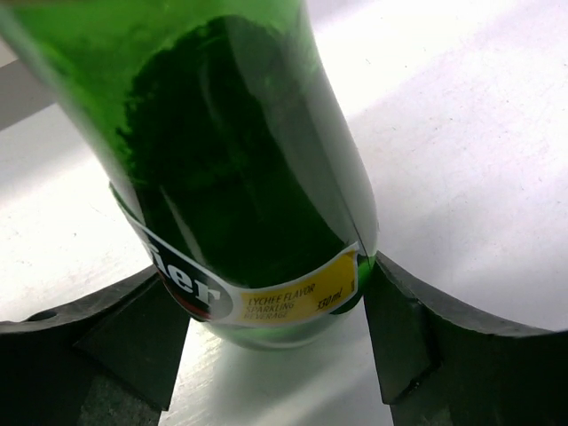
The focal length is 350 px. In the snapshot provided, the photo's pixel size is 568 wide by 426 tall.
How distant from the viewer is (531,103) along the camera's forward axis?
0.20m

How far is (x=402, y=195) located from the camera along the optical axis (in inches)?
7.52

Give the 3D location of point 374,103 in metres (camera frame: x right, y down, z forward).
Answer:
(0.051, -0.065, 0.211)

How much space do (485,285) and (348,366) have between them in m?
0.08

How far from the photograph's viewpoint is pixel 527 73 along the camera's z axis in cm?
21.0

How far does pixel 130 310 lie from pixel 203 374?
3.81 inches

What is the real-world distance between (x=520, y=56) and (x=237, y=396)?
25.5cm

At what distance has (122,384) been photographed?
0.09 meters

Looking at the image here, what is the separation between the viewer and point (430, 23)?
228 mm

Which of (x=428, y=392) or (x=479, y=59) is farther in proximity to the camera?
(x=479, y=59)

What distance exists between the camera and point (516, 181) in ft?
0.62

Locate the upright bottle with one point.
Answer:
(240, 177)

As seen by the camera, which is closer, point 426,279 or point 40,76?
point 426,279

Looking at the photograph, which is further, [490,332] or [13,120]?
[13,120]

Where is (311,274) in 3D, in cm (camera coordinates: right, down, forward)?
(0.5, 1.6, 9.1)

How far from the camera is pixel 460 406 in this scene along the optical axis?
0.06 meters

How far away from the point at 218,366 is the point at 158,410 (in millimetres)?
65

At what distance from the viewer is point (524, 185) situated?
18.8 cm
